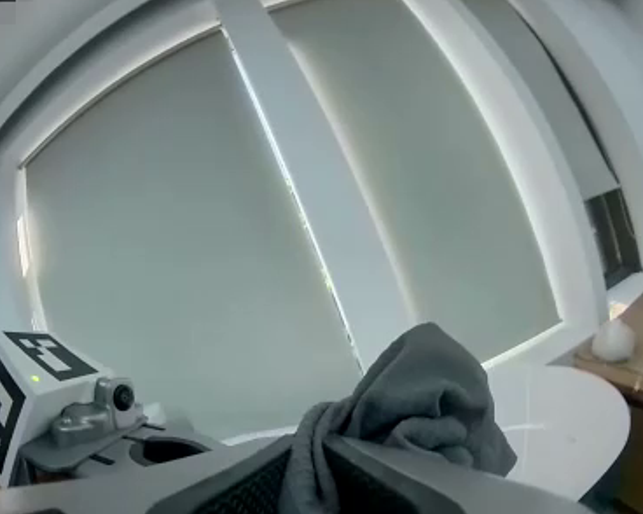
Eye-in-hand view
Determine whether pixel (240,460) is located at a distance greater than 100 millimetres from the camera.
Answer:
no
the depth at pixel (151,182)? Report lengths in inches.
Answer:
about 44.2 inches
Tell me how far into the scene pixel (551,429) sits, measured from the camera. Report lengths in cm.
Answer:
about 54.1 centimetres
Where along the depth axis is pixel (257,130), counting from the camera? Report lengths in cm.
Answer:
about 114.8 centimetres
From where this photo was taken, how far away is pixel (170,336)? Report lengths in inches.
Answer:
about 40.1 inches
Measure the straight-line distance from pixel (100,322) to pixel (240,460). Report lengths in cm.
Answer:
about 143.8 centimetres
